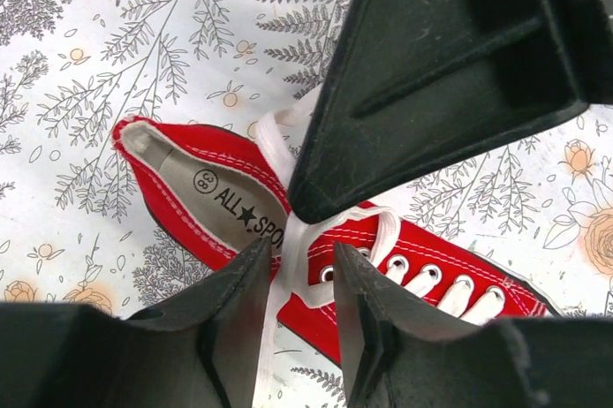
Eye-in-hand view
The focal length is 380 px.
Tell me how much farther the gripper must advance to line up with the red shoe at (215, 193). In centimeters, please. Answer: 2.6 cm ahead.
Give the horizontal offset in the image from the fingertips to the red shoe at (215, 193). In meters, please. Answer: About 0.036 m left, I think.
